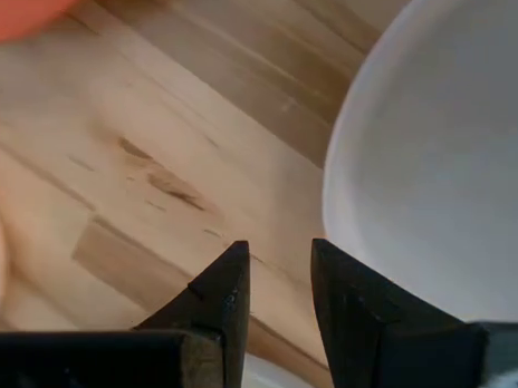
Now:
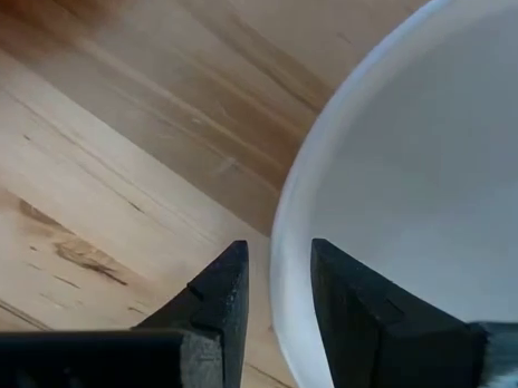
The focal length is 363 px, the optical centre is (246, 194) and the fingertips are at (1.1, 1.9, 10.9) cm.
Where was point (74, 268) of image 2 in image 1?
[162, 195]
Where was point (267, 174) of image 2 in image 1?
[320, 111]
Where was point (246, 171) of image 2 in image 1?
[303, 109]
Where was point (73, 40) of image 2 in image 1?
[168, 4]
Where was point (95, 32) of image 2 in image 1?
out of view
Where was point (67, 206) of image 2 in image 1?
[158, 142]
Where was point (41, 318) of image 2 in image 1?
[136, 237]
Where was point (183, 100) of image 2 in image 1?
[254, 51]
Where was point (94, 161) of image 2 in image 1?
[180, 104]
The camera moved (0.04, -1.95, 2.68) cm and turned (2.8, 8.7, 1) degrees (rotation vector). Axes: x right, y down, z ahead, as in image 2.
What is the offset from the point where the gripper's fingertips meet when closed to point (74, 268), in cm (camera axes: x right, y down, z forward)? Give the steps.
Same point in image 1: (162, 195)
Lens distortion: small
Corrected for the turn = (162, 195) rotated by (-2.8, -8.7, -1) degrees = (101, 215)
Disparity in y = 215 - 268 = -53 px
Pixels from centre = 215 - 194 = 21 px
Depth = (focal length * move down - pixels from centre * move ahead) / disparity = (363 * (-1.95) - 21 * 2.68) / (-53) = (-707.85 - 56.28) / (-53) = -764.13 / (-53) = 14.4 cm
Right of the camera = (x - centre x) * depth / focal length = (74 - 246) * 14.4 / 363 = -6.8 cm
Down from the camera = (y - centre y) * depth / focal length = (268 - 194) * 14.4 / 363 = 2.9 cm
From the fingertips = (right, down, depth) - fingertips = (-6.8, 2.9, 14.4) - (1.1, 1.9, 10.9) = (-7.9, 1.0, 3.5) cm
If I closed now, would that point be between the fingertips? no
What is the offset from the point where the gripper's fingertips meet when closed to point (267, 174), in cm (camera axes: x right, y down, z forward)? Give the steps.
Same point in image 1: (320, 111)
Lens distortion: small
Corrected for the turn = (320, 111) rotated by (-2.8, -8.7, -1) degrees = (262, 130)
Disparity in y = 130 - 174 = -44 px
Pixels from centre = 130 - 194 = -64 px
Depth = (focal length * move down - pixels from centre * move ahead) / disparity = (363 * (-1.95) - (-64) * 2.68) / (-44) = (-707.85 - (-171.52)) / (-44) = -536.33 / (-44) = 12.2 cm
Right of the camera = (x - centre x) * depth / focal length = (267 - 246) * 12.2 / 363 = 0.7 cm
Down from the camera = (y - centre y) * depth / focal length = (174 - 194) * 12.2 / 363 = -0.7 cm
From the fingertips = (right, down, depth) - fingertips = (0.7, -0.7, 12.2) - (1.1, 1.9, 10.9) = (-0.4, -2.6, 1.3) cm
If I closed now, would that point be between the fingertips? no
